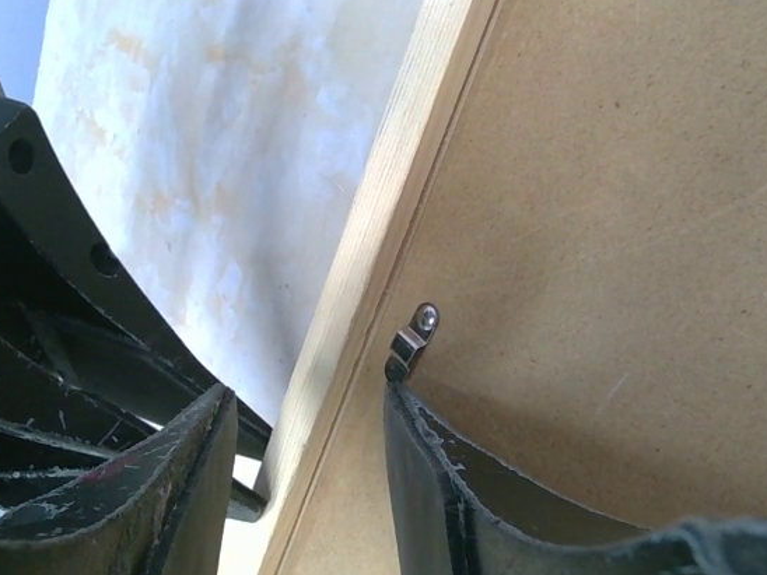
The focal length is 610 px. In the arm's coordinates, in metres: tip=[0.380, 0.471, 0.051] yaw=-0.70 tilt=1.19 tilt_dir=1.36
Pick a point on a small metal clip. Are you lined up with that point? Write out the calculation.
Small metal clip: pixel (410, 342)
Where the gripper would land if lowered straight down: (366, 393)
Offset right in the image ≈ 0.017 m
Offset up in the image ≈ 0.013 m
Image right, in the arm's axes = (cos(yaw), sin(yaw)) = (cos(-0.70), sin(-0.70)) = (0.765, -0.644)
Image up, in the arm's axes = (-sin(yaw), cos(yaw)) = (0.644, 0.765)
Move = offset right · image right + offset up · image up = 0.017 · (0.765, -0.644) + 0.013 · (0.644, 0.765) = (0.021, -0.001) m
Target = tip + move = (0.380, 0.471) + (0.021, -0.001) = (0.401, 0.470) m
Length of the move = √(0.021² + (-0.001)²) = 0.021 m
Lined up (within 0.02 m)? 0.021 ≥ 0.02, so no
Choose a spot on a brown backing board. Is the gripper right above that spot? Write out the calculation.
Brown backing board: pixel (661, 252)
Where the gripper would land if lowered straight down: (366, 393)
Offset right in the image ≈ 0.075 m
Offset up in the image ≈ 0.028 m
Image right, in the arm's axes = (cos(yaw), sin(yaw)) = (cos(-0.70), sin(-0.70)) = (0.765, -0.644)
Image up, in the arm's axes = (-sin(yaw), cos(yaw)) = (0.644, 0.765)
Move = offset right · image right + offset up · image up = 0.075 · (0.765, -0.644) + 0.028 · (0.644, 0.765) = (0.075, -0.027) m
Target = tip + move = (0.380, 0.471) + (0.075, -0.027) = (0.455, 0.444) m
Length of the move = √(0.075² + (-0.027)²) = 0.080 m
Lined up (within 0.02 m)? 0.080 ≥ 0.02, so no
